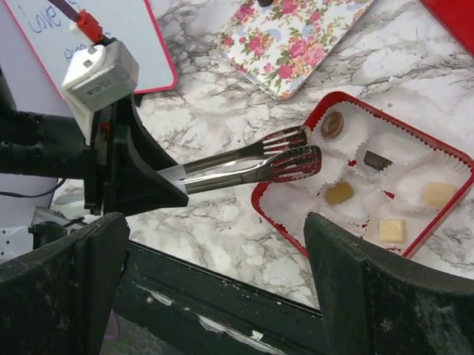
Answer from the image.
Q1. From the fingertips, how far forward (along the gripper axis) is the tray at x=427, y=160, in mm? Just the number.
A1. 166

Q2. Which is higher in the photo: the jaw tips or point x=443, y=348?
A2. The jaw tips

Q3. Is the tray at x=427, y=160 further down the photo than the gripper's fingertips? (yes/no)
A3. No

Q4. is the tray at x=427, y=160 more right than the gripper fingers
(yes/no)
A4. Yes

